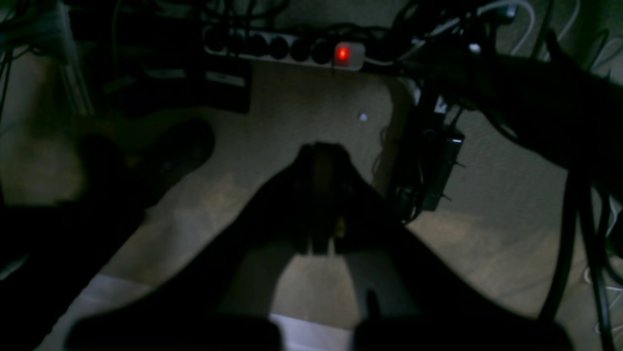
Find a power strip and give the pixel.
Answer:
(286, 48)

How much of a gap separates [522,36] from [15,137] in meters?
0.63

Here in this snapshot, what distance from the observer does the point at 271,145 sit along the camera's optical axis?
0.32 m

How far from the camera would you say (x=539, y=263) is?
358 millimetres

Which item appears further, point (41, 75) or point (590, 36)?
point (41, 75)

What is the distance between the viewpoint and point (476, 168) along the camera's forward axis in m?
0.31

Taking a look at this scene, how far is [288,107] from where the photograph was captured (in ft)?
0.98

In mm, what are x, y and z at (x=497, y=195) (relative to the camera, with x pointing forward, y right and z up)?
(325, 223, -21)

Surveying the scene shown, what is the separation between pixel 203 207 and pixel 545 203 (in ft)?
1.47

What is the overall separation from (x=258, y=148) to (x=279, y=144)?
2.7cm

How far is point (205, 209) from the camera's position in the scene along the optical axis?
37.9 cm

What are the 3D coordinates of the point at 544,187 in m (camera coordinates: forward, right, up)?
(0.314, 0.273, -0.011)

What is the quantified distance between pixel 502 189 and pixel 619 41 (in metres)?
0.17

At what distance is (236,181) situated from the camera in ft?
1.15

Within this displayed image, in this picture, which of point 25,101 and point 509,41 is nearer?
point 509,41

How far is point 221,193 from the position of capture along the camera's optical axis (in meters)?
0.36

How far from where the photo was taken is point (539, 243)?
0.34m
